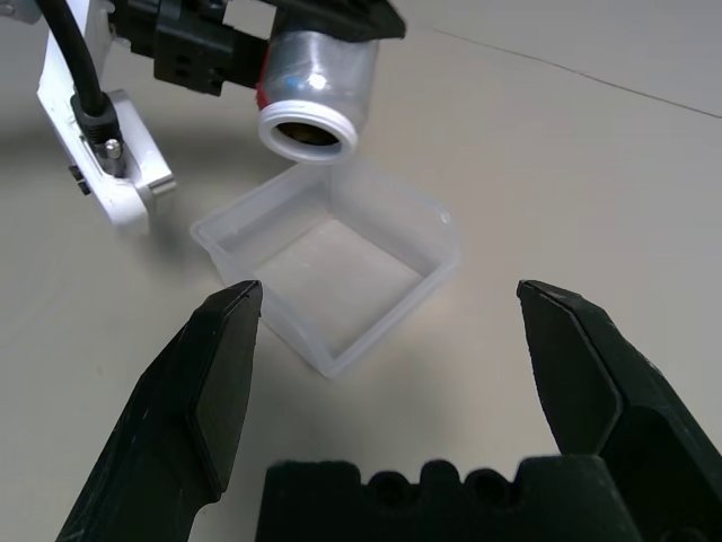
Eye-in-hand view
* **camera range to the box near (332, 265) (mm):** 284
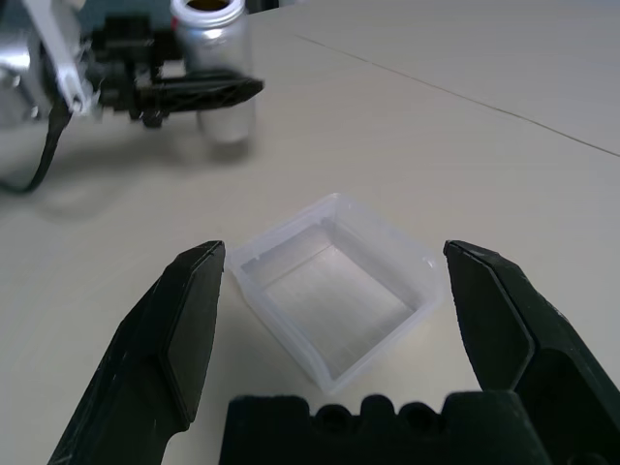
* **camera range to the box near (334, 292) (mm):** 283
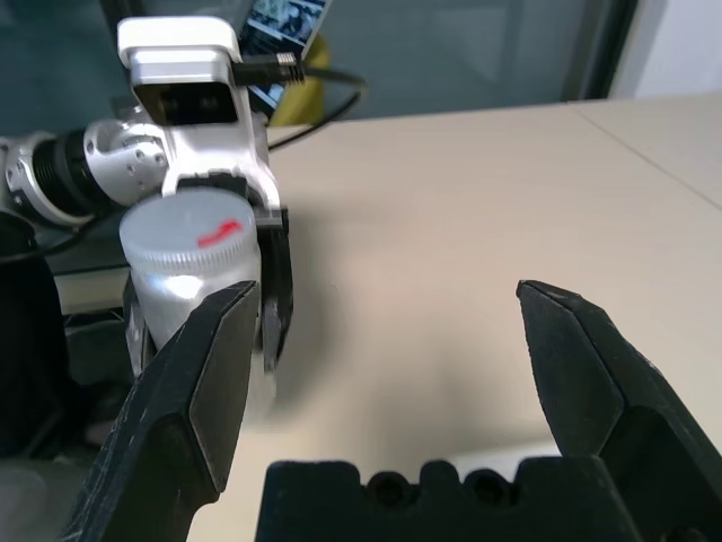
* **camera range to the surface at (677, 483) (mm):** 69
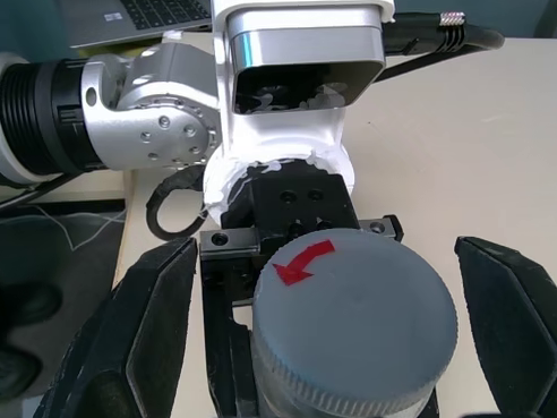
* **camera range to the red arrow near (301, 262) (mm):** 119
